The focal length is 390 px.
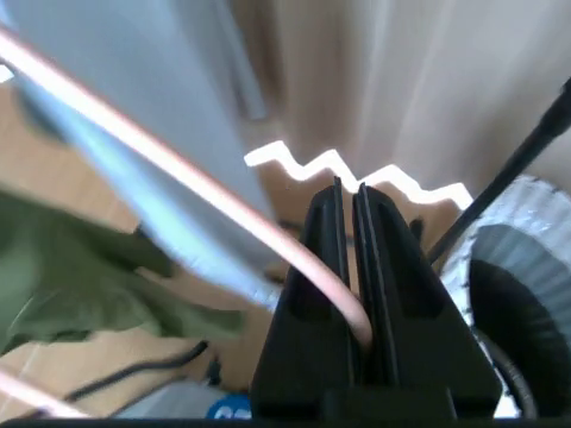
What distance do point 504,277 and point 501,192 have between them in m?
0.490

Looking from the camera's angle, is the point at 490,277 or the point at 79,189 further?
the point at 79,189

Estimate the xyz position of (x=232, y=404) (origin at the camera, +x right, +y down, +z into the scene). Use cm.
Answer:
(-9.6, 35.2, 72.2)

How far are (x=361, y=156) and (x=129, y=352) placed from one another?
815 millimetres

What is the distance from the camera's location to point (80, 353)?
3.476 ft

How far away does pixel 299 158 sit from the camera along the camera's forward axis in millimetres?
1198

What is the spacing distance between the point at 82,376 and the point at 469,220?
1.015m

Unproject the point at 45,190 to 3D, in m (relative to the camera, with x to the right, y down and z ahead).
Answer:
(-0.740, -0.072, 1.266)

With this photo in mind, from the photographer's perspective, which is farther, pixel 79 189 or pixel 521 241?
pixel 79 189

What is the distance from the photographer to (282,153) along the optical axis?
1198 mm

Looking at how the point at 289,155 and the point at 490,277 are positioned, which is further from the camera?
the point at 289,155

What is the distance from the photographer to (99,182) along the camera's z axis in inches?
49.58

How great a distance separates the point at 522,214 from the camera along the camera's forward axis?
0.712m

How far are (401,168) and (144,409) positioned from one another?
2.727ft

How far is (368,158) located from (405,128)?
0.613 feet

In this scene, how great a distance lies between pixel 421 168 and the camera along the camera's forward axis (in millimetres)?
1022

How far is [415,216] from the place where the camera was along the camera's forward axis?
109.1 cm

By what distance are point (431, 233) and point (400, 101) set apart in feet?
1.388

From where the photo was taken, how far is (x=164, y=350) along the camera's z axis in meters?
1.043

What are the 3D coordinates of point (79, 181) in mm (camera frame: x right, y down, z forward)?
(-643, -103, 1270)

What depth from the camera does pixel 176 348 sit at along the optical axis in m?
1.040
